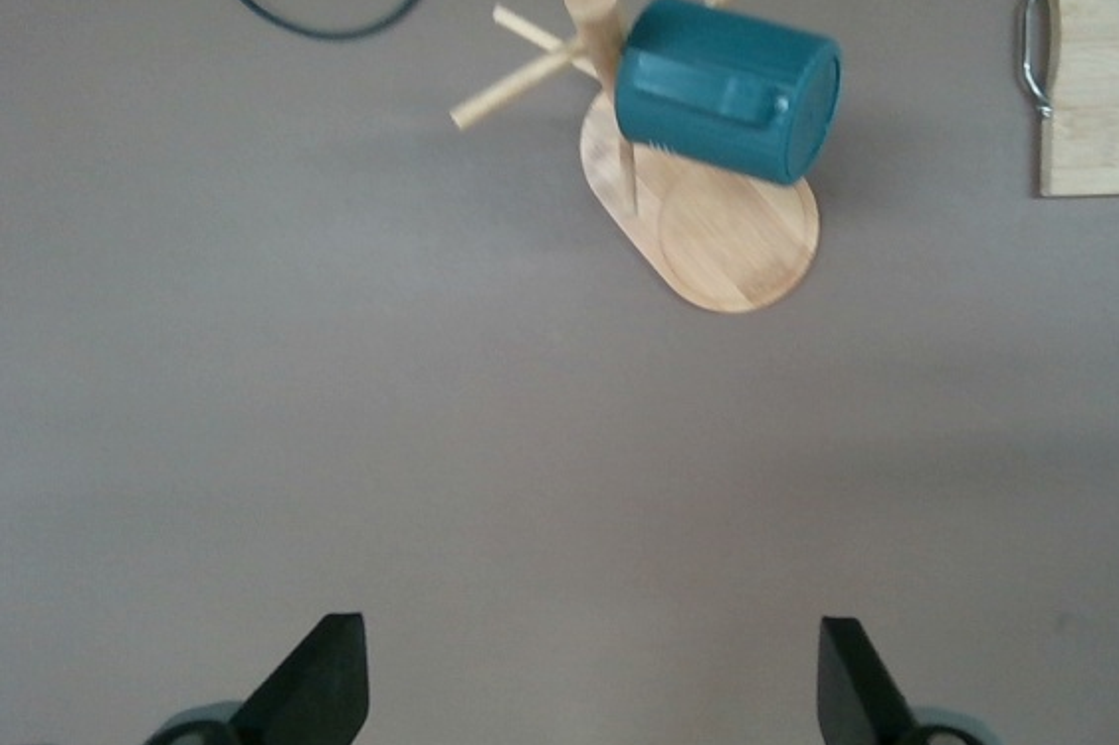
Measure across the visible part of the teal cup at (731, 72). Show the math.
Actual span ≈ 7.3 cm
Endpoints: (707, 162), (747, 17)
Apparent span = √((747 - 707)² + (162 - 17)²) = 150 px
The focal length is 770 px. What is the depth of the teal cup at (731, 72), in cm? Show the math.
Depth = focal length × actual span / apparent span = 770 × 7.3 / 150 = 37.5 cm
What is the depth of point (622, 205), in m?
0.625
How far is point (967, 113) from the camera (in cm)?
61.1
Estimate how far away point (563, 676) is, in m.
0.686
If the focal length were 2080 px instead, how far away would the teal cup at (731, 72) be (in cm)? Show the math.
Depth = focal length × actual span / apparent span = 2080 × 7.3 / 150 = 101.2 cm
